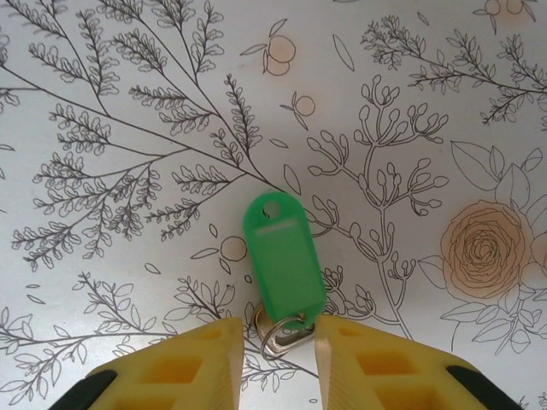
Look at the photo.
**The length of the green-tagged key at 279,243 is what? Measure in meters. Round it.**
0.05

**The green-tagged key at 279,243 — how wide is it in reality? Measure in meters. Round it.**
0.02

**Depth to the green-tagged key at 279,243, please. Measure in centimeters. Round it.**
11

